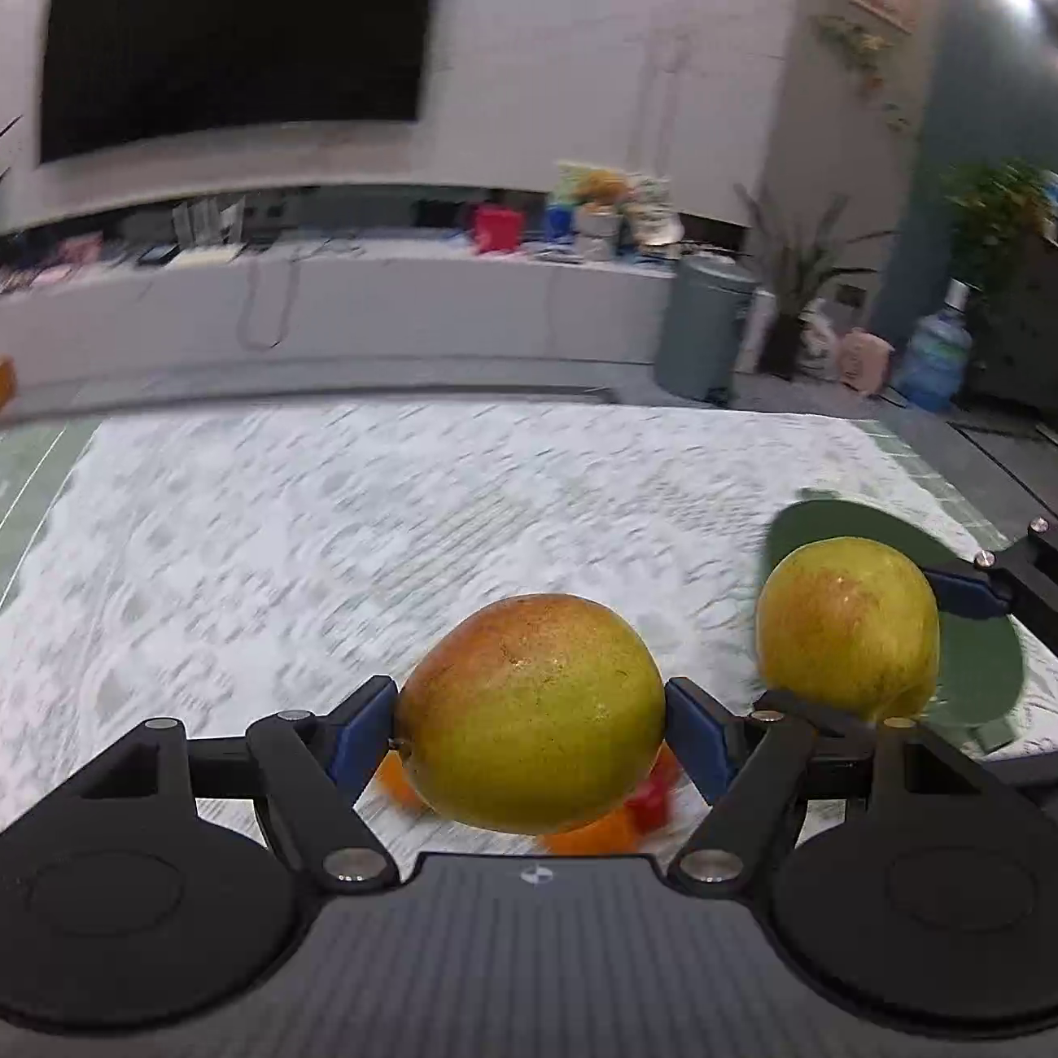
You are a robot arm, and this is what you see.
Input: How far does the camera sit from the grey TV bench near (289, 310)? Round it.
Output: 152 centimetres.
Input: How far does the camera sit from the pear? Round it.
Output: 15 centimetres.
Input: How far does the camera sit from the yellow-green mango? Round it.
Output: 12 centimetres.
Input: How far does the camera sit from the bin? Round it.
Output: 162 centimetres.
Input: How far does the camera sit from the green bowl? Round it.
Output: 32 centimetres.
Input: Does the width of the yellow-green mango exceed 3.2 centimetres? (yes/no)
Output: Yes.
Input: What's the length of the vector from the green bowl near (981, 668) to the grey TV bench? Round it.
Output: 172 centimetres.
